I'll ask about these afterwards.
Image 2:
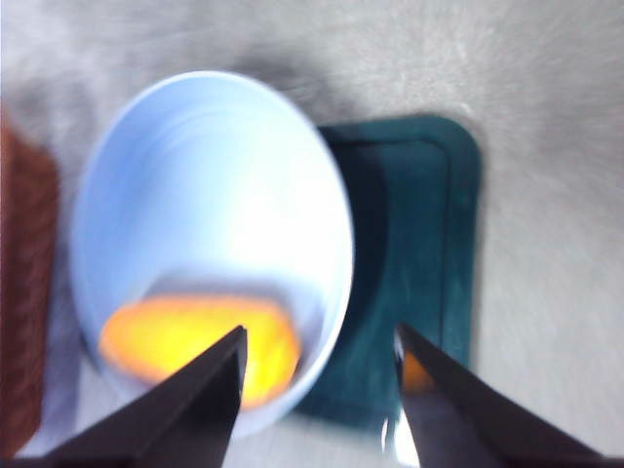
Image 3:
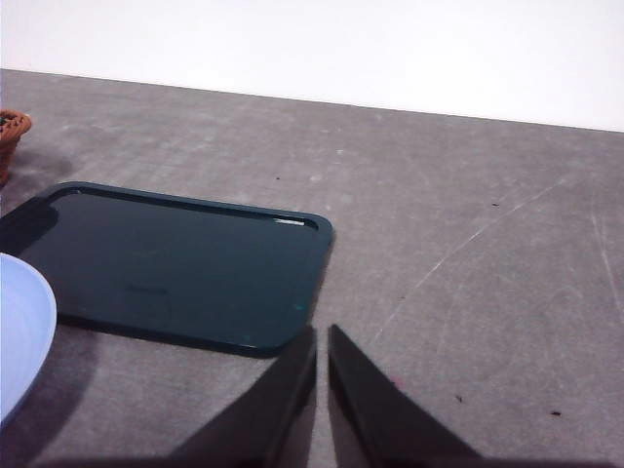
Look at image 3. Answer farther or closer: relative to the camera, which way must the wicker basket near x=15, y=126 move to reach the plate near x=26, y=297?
closer
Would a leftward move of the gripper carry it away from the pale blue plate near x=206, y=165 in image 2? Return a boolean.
false
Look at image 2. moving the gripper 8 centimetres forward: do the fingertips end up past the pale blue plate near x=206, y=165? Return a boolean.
false
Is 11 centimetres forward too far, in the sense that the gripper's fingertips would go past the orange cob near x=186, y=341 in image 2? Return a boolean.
true
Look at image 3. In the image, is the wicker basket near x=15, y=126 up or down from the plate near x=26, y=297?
up
